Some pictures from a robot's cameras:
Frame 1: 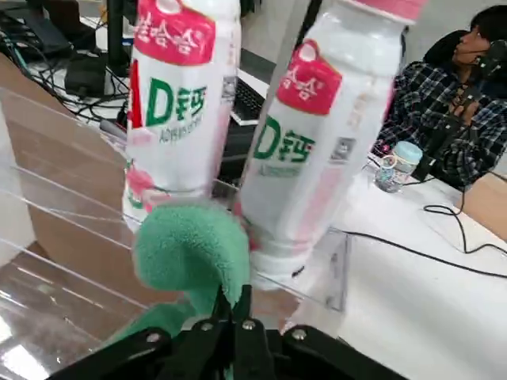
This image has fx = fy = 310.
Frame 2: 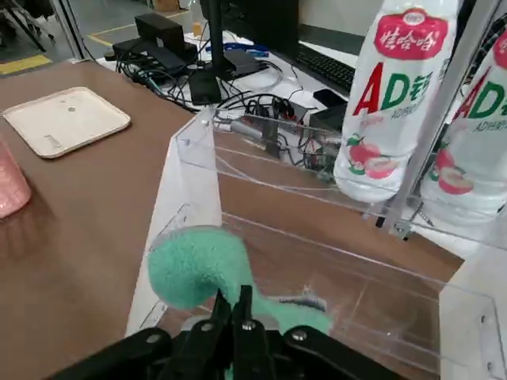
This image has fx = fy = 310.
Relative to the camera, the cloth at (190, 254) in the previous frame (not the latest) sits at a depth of 15 cm.
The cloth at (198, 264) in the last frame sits 15 cm from the camera.
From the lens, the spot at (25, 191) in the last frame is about 54 cm away.
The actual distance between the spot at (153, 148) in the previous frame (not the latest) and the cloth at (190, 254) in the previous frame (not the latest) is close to 7 cm.
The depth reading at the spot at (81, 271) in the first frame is 39 cm.
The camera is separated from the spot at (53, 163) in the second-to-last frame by 31 cm.
